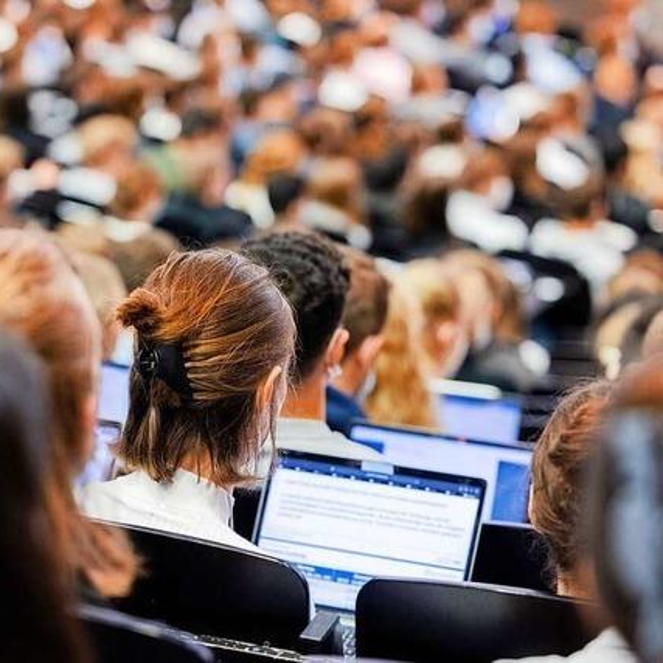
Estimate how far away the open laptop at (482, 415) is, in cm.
657.6
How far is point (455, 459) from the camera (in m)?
5.369
